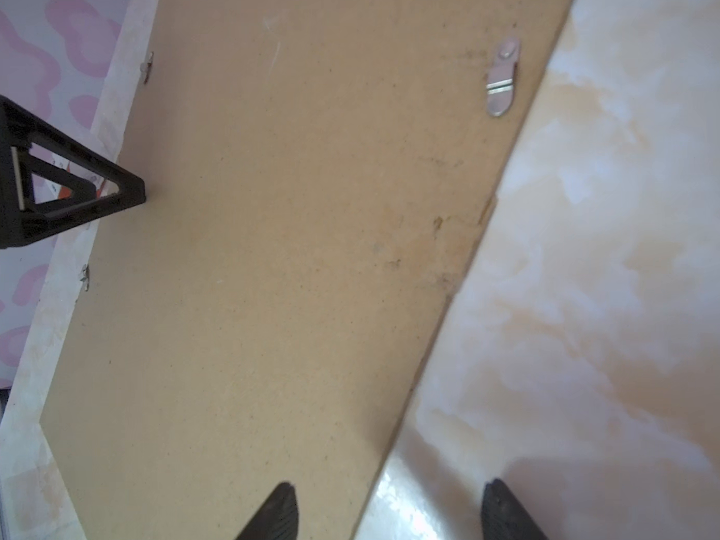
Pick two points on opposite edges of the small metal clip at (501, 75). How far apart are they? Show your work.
Physical size ≈ 2.3 cm
Opposite edges: (495, 116), (507, 39)
Size in the image = √((507 - 495)² + (116 - 39)²) = 78 px
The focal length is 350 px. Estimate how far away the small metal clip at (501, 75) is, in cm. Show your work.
Depth = focal length × physical size / size in the image = 350 × 2.3 / 78 = 10.3 cm
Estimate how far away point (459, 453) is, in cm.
10.2
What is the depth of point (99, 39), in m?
0.36
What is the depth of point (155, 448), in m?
0.20
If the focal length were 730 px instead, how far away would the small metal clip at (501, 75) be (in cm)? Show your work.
Depth = focal length × physical size / size in the image = 730 × 2.3 / 78 = 21.5 cm
